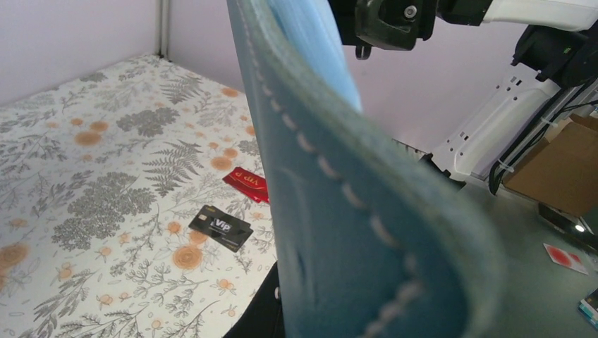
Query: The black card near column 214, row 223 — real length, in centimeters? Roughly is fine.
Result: 9
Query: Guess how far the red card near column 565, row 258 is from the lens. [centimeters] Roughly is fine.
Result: 70
